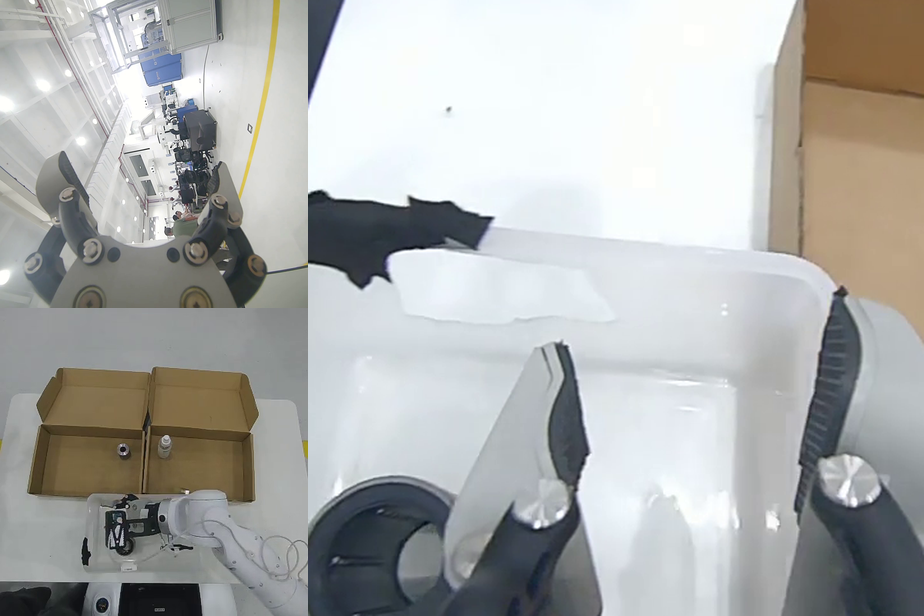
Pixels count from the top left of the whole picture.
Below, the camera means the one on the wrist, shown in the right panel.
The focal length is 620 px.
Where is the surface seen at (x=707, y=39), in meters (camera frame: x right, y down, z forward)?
(0.051, -0.157, 0.364)

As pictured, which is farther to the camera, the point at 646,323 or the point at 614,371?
the point at 614,371

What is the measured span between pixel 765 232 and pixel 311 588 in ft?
0.794

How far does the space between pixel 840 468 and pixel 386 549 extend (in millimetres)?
167

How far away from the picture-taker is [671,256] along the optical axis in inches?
7.78

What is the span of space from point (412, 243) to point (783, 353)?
0.440 feet

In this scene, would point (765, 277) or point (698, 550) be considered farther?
point (698, 550)

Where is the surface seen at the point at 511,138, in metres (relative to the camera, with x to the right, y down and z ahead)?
(-0.055, -0.087, 0.335)

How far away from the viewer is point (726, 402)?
27.7 centimetres

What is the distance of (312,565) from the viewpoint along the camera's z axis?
18.8cm

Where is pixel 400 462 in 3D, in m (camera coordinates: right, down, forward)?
(-0.091, 0.065, 0.269)

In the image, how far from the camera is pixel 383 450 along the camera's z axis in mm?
271

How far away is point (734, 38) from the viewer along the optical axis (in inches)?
14.38

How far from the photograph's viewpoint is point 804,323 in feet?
0.676

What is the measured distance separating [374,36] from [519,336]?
202 millimetres

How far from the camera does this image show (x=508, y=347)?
0.276m

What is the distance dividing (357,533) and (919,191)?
30.6 cm

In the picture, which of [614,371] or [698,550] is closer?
[698,550]

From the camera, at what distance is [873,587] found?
69 mm

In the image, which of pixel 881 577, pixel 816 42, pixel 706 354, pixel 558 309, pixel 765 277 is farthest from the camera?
pixel 816 42

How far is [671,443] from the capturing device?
27.1 cm

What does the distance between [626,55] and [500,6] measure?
0.250 ft

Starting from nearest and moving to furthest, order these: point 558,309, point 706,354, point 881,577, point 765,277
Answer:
point 881,577 → point 765,277 → point 558,309 → point 706,354
